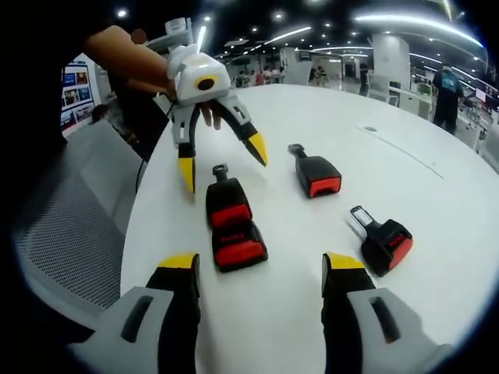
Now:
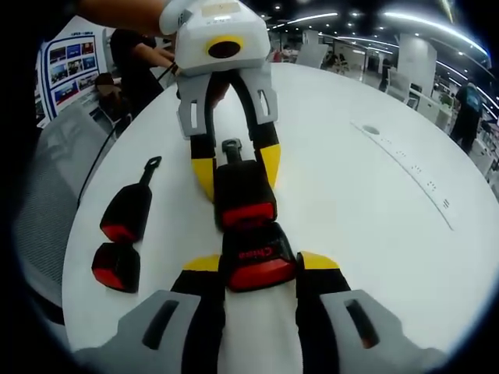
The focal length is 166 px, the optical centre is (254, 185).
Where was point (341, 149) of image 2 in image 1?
[354, 144]
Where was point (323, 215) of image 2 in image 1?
[361, 178]
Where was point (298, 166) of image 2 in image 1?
[334, 157]
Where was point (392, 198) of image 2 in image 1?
[394, 165]
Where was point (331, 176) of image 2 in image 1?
[355, 159]
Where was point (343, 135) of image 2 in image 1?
[351, 135]
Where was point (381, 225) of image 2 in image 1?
[394, 179]
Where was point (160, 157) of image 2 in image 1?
[222, 164]
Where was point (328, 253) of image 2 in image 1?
[373, 194]
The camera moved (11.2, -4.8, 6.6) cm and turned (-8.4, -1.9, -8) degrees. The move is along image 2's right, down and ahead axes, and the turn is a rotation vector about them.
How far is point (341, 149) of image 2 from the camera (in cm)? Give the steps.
Match in image 1: (354, 144)
Lens distortion: too large to triangulate
Depth by eye ≈ 22.2 cm
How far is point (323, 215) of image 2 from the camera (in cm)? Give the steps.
Match in image 1: (361, 178)
Lens distortion: too large to triangulate
Depth by eye ≈ 14.8 cm
